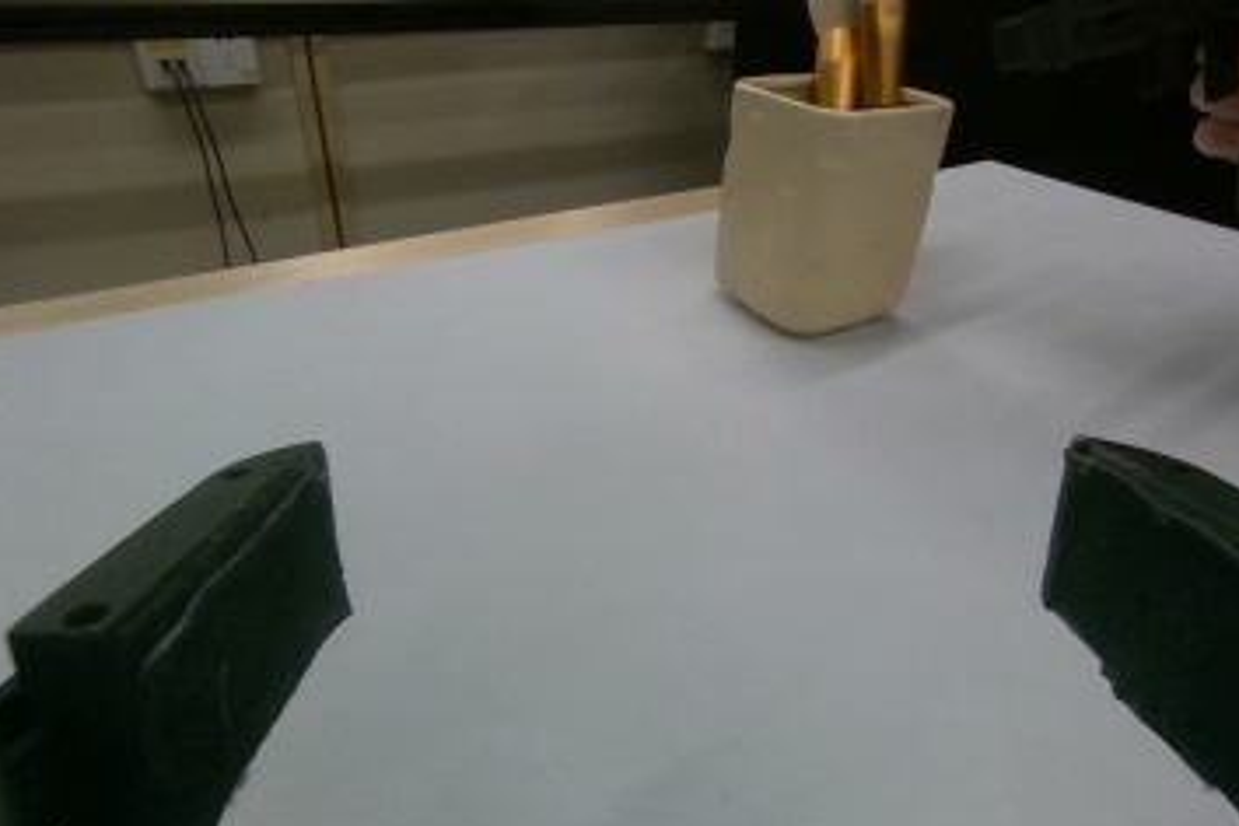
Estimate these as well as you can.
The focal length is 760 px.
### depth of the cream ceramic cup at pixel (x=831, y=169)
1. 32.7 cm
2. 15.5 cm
1

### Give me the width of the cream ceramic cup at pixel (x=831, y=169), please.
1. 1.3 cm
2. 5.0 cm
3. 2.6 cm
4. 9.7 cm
4

